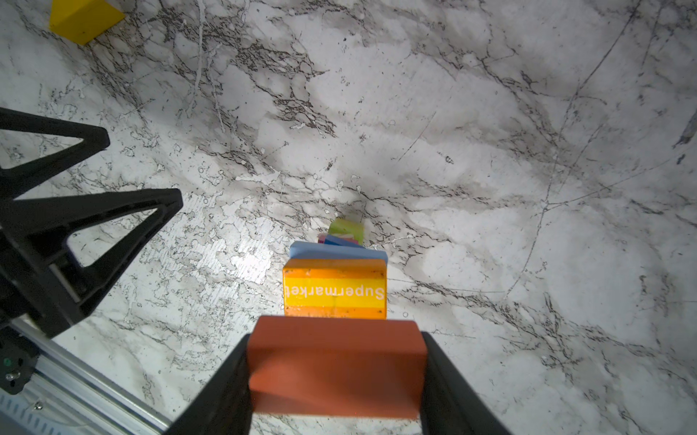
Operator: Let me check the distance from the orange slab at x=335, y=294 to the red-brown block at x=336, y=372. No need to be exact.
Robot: 5 cm
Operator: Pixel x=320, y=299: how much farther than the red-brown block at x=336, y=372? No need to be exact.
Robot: 5 cm
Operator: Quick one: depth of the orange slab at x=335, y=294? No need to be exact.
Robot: 13 cm
